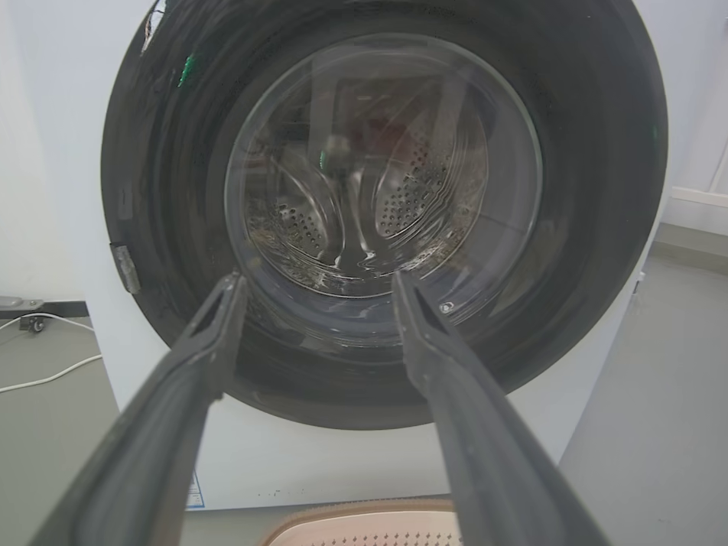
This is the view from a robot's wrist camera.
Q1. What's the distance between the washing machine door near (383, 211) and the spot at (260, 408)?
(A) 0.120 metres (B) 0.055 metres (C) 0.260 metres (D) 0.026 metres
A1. C

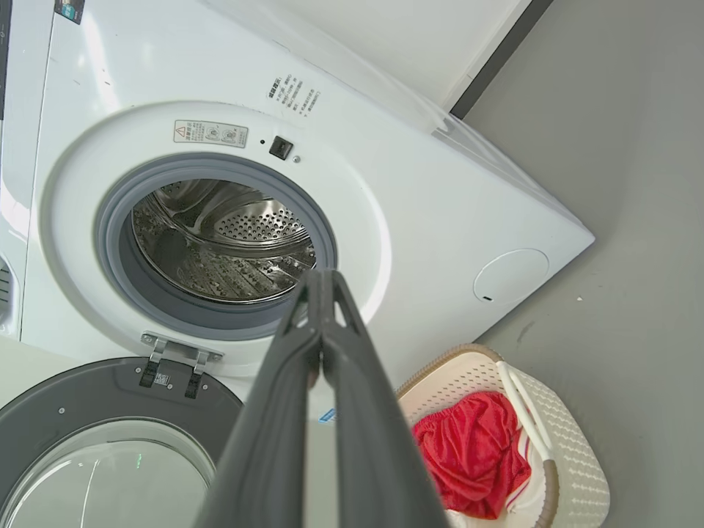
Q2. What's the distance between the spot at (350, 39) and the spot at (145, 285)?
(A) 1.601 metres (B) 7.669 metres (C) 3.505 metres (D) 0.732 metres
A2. D

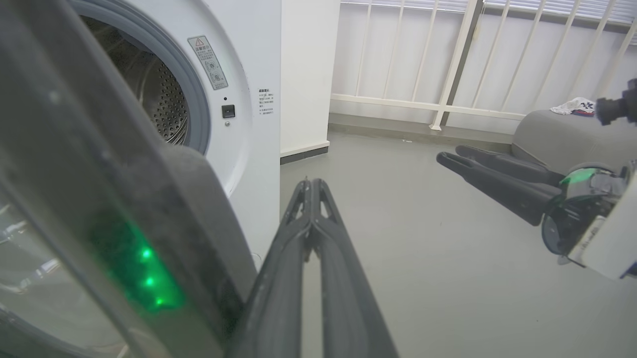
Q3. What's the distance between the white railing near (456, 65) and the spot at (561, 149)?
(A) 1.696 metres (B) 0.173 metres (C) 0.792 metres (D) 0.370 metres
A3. C

